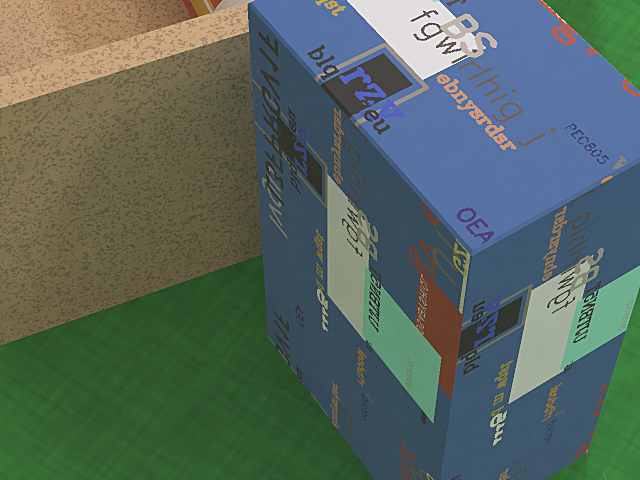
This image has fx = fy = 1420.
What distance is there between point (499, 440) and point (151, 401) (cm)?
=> 13.6 cm
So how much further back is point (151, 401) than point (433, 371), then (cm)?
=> 11.5 cm
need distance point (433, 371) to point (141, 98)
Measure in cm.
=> 13.4 cm
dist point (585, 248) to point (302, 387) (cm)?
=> 16.7 cm
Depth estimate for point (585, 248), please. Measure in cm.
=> 36.9 cm
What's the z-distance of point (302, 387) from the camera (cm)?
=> 50.9 cm
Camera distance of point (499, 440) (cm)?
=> 43.3 cm
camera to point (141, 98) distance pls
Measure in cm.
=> 45.1 cm
